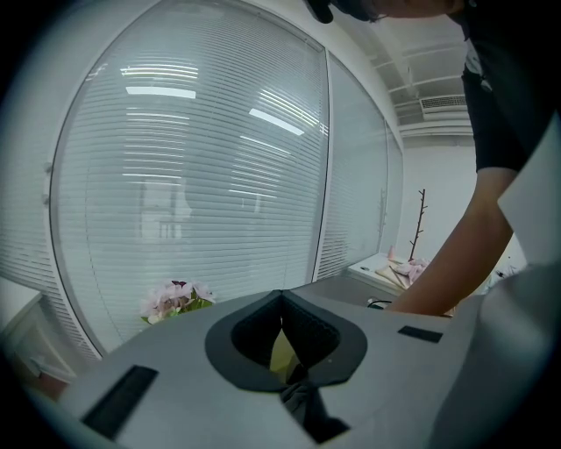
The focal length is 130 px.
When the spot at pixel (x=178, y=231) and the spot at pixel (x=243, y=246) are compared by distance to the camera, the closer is the spot at pixel (x=178, y=231).
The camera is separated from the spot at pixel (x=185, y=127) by 30.3 cm.
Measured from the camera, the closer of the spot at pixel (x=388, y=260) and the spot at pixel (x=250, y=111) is the spot at pixel (x=250, y=111).
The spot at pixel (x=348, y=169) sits 72.2 cm from the camera.
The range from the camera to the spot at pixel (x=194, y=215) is 37.1 cm.
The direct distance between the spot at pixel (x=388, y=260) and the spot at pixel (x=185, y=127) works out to 158.5 cm.
